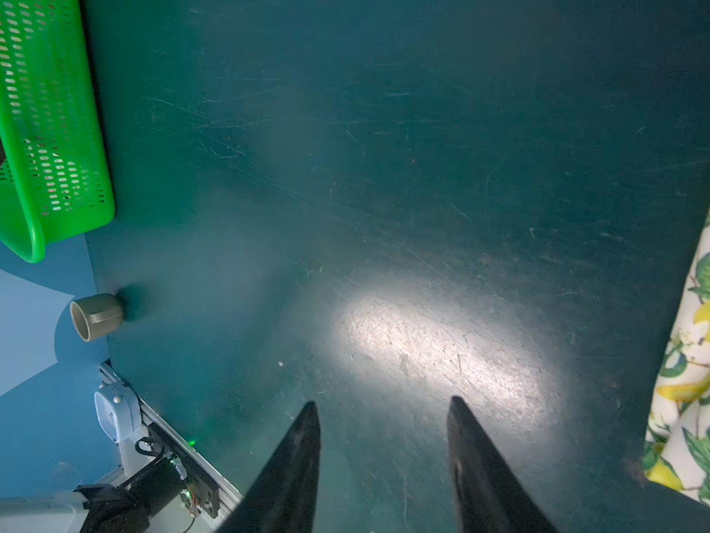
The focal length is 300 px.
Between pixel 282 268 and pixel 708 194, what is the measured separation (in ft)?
0.963

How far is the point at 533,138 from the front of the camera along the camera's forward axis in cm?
15.5

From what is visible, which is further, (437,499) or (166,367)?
(166,367)

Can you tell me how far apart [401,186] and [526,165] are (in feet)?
0.261

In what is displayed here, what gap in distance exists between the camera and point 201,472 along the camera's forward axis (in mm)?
535

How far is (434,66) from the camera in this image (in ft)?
0.571

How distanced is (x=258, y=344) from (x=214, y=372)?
0.122 meters

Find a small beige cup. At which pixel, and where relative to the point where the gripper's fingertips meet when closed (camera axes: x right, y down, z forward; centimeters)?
(97, 316), offset (-41.4, 2.7, 41.7)

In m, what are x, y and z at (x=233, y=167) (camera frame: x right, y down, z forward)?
(-0.120, -0.093, 0.302)

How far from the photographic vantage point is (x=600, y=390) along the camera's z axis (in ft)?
0.560

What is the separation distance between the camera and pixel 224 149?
0.303 m

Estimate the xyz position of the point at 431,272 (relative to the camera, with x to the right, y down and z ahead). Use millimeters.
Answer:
(56, 3, 211)

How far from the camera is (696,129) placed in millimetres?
120

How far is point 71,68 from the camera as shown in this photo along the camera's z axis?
1.221 feet

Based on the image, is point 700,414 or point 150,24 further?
point 150,24

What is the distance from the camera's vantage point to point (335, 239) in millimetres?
253

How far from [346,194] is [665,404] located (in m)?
0.222

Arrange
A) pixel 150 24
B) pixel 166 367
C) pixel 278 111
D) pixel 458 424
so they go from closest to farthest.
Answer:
pixel 458 424 → pixel 278 111 → pixel 150 24 → pixel 166 367
